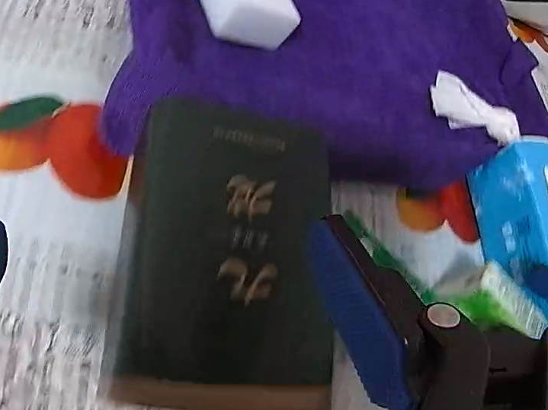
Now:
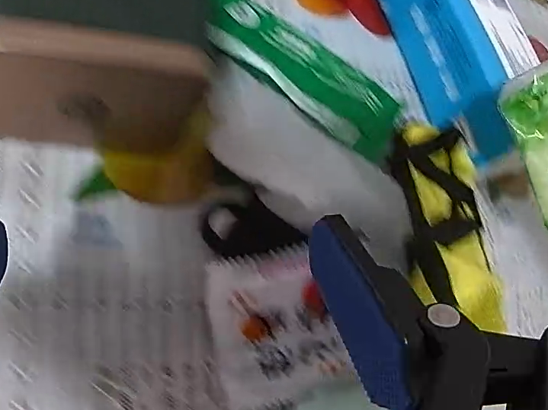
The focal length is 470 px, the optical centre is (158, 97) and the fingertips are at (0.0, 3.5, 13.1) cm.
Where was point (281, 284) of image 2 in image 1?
out of view
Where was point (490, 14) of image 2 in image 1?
out of view
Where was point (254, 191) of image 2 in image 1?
out of view
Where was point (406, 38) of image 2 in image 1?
[492, 248]
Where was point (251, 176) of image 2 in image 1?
out of view
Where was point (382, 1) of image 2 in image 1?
[476, 204]
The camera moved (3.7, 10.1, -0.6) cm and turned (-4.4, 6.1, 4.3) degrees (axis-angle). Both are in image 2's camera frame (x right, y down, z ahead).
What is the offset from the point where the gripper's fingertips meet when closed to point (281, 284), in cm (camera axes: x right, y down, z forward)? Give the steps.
Same point in image 1: out of view, so can't triangulate
Estimated depth ≈ 15.6 cm
Right of the camera ≈ 4.5 cm
Down from the camera ≈ 6.8 cm
Offset = (right, down, depth) - fingertips = (4.5, 6.8, 15.6) - (0.0, 3.5, 13.1) = (4.5, 3.3, 2.5) cm
Would closing now pinch that exact spot? no
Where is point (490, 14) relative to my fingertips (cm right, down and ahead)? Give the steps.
Same point in image 1: out of view, so can't triangulate
Estimated depth ≈ 23.4 cm
Right of the camera ≈ 20.6 cm
Down from the camera ≈ -5.1 cm
Offset = (right, down, depth) - fingertips = (20.6, -5.1, 23.4) - (0.0, 3.5, 13.1) = (20.6, -8.6, 10.3) cm
Would closing now pinch that exact spot? no
